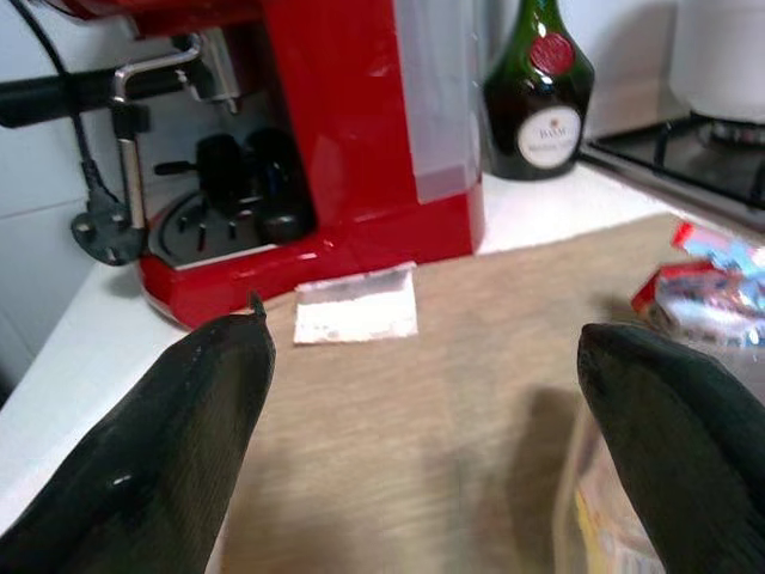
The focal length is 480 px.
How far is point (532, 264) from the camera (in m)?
0.33
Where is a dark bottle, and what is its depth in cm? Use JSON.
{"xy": [551, 90], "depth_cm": 41.3}
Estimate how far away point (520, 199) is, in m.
0.43
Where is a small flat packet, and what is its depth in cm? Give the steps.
Position in the image: (356, 306)
Edges: (296, 313), (415, 299)
Size in the image = √((415 - 296)² + (313 - 299)²) = 120 px
Physical size ≈ 7.4 cm
Depth = focal length × physical size / size in the image = 480 × 7.4 / 120 = 29.6 cm
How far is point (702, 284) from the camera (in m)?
0.20
